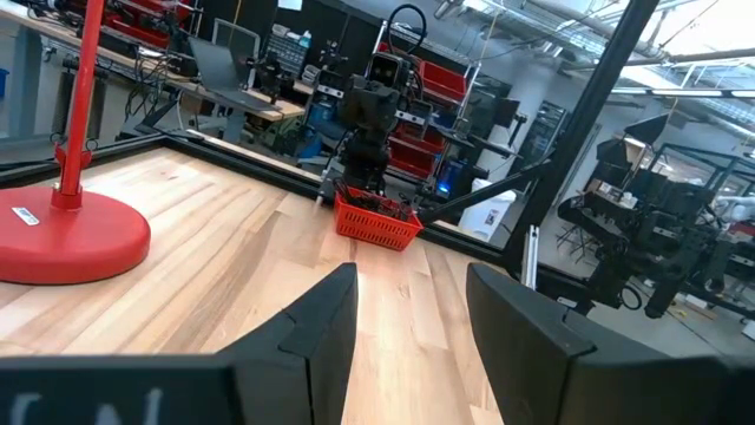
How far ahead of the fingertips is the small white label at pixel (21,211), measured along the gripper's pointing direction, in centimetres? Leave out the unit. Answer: 23.1
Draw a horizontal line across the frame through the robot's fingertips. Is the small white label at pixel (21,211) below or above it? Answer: above
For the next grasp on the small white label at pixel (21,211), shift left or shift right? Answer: left
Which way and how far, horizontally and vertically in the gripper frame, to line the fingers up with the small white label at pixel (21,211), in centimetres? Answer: left 34.1 and down 6.0
